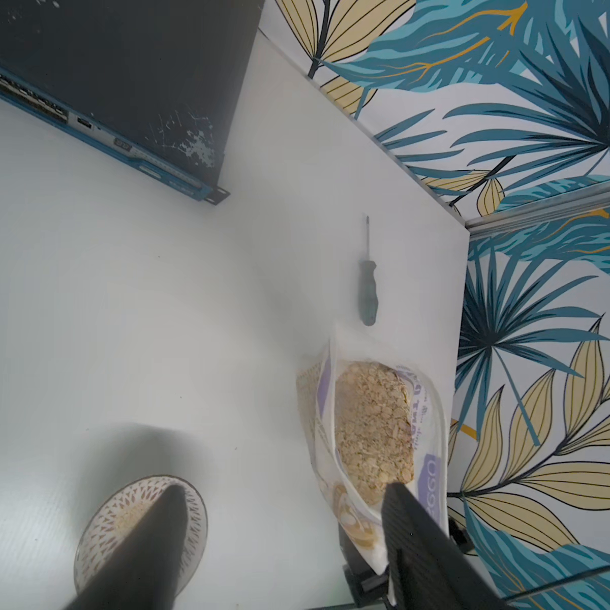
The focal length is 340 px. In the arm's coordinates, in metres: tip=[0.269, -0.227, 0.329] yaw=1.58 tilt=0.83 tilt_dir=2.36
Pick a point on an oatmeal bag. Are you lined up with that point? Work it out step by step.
Oatmeal bag: pixel (343, 401)
Where the gripper would land if lowered vertically: (88, 378)
Offset right in the picture ≈ 0.088 m
Offset up in the picture ≈ 0.006 m (as if seen from straight overhead; perspective puts the point's pixel below the landing spot)
Picture right, in the arm's axes = (cos(yaw), sin(yaw)) = (cos(1.58), sin(1.58)) = (-0.009, 1.000)
Picture up, in the arm's axes = (-sin(yaw), cos(yaw)) = (-1.000, -0.009)
Move = offset right × picture right + offset up × picture up = 0.088 × (-0.009, 1.000) + 0.006 × (-1.000, -0.009) = (-0.007, 0.088) m
Target = tip + move = (0.269, -0.227) + (-0.007, 0.088) = (0.262, -0.139) m
Length of the move = √((-0.007)² + 0.088²) = 0.088 m
Lined up (within 0.02 m)? 0.088 ≥ 0.02, so no
